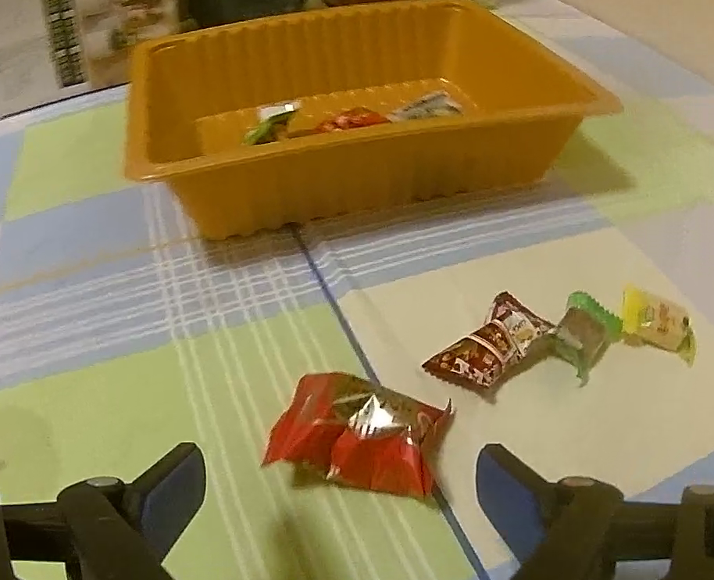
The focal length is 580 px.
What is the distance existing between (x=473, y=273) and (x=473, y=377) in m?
0.074

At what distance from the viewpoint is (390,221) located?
0.319m

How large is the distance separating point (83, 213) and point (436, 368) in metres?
0.236

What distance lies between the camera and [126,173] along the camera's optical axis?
24.6 cm

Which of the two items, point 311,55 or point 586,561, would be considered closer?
point 586,561

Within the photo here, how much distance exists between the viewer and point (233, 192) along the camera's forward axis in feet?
0.913

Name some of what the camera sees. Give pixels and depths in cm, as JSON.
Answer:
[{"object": "tablecloth", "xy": [85, 318], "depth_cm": 26.8}, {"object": "brown packet", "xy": [487, 349], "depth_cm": 23.3}, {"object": "yellow candy", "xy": [657, 322], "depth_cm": 24.3}, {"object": "green-ended candy", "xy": [587, 334], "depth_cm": 23.9}, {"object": "red packet", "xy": [358, 435], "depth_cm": 19.6}, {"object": "orange tray", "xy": [358, 185], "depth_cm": 30.3}]

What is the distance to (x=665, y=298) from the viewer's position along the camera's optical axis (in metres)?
0.276

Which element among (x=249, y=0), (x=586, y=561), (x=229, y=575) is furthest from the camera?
(x=249, y=0)

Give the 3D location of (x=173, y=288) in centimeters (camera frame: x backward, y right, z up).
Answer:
(-28.3, -9.2, 0.1)

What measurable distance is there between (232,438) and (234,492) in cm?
2.5

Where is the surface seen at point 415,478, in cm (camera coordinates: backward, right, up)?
(-19.2, 2.0, -6.4)

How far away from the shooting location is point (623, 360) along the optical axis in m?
0.246

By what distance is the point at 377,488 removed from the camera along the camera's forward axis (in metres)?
0.200

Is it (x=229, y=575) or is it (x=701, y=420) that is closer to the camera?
(x=229, y=575)

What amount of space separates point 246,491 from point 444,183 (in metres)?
0.199

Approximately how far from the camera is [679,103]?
1.484ft

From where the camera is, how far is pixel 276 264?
0.298 metres
